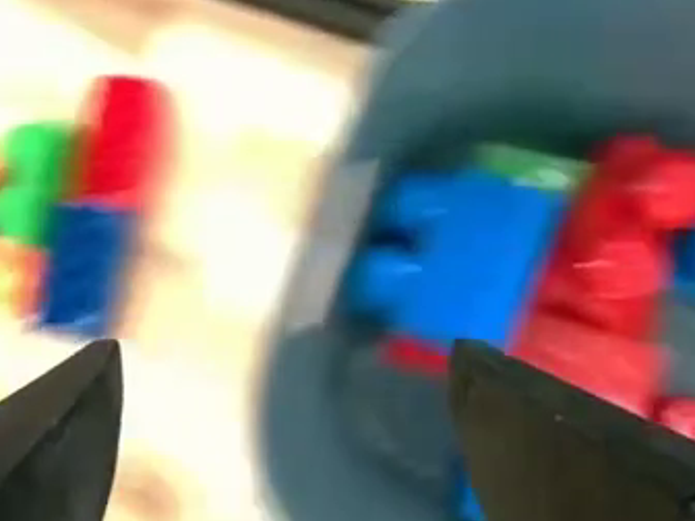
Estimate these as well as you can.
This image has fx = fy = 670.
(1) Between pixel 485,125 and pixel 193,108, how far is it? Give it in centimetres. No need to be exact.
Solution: 14cm
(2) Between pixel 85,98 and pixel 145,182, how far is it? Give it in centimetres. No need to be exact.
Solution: 7cm
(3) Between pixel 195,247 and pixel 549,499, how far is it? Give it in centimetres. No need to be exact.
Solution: 26cm
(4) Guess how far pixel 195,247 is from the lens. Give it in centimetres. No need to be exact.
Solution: 32cm
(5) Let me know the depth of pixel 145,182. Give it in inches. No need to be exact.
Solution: 12in
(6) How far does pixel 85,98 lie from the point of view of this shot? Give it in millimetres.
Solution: 336mm
